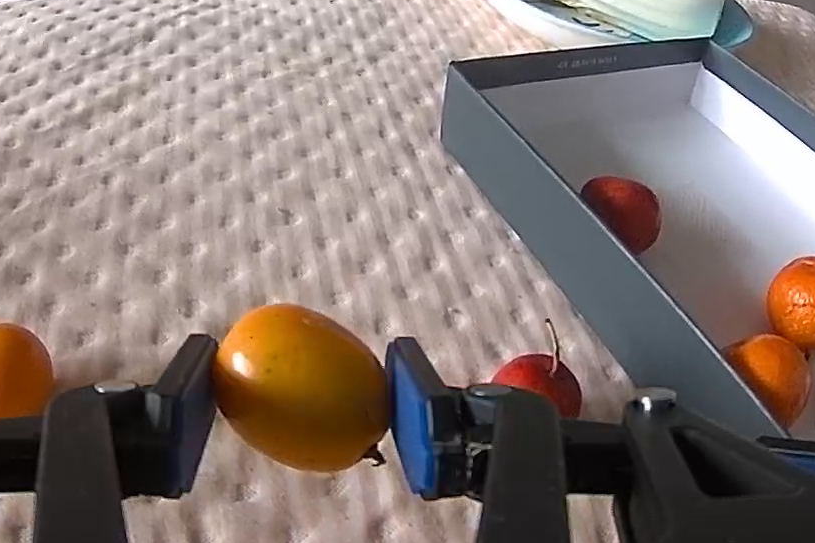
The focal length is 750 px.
If this photo were printed across a two-page spread, which page would the box @ [535, 173] be on, left or right?
Answer: right
To start with the rightmost of the two items in the image, which should the arm pick up, the orange-yellow oval fruit @ [300, 388] or the orange @ [2, 368]?
Answer: the orange-yellow oval fruit
